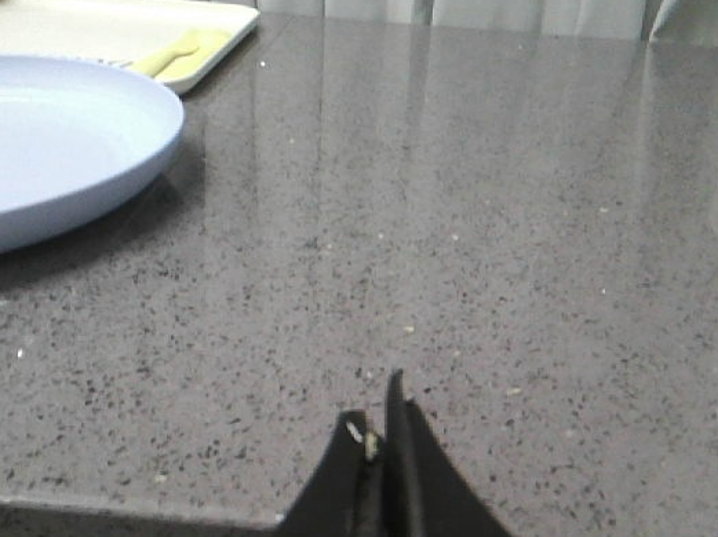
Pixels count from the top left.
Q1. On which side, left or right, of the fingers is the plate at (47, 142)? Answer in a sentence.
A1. With respect to the fingers, the plate at (47, 142) is located on the left.

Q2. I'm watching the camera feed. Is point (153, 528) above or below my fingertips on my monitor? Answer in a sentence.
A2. In the photo, point (153, 528) is below the fingertips.

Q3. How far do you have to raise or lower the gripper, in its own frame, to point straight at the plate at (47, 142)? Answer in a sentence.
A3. Seen from the wrist camera, the plate at (47, 142) sits off the gripper axis vertically, at 8 mm up.

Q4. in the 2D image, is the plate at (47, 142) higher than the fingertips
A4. Yes.

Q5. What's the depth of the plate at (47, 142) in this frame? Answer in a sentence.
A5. The camera sees the plate at (47, 142) at a depth of 369 mm.

